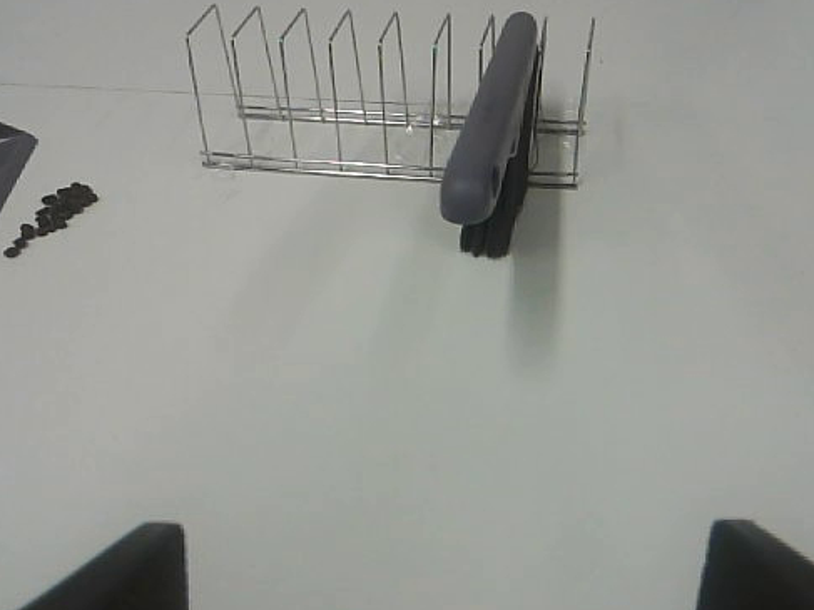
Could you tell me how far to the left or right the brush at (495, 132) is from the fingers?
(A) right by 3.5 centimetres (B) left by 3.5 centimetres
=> A
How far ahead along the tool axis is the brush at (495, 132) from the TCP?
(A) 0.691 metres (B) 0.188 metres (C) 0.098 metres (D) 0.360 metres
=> D
